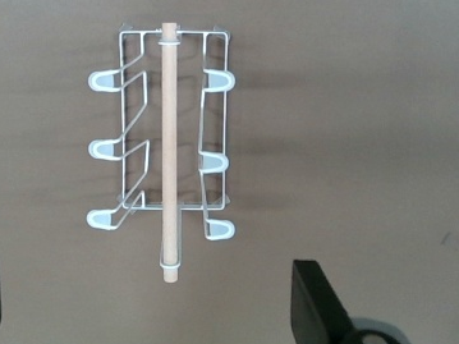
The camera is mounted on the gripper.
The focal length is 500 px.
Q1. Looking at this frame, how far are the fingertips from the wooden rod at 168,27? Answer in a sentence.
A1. Right now, the wooden rod at 168,27 is 0.304 m from the gripper tips.

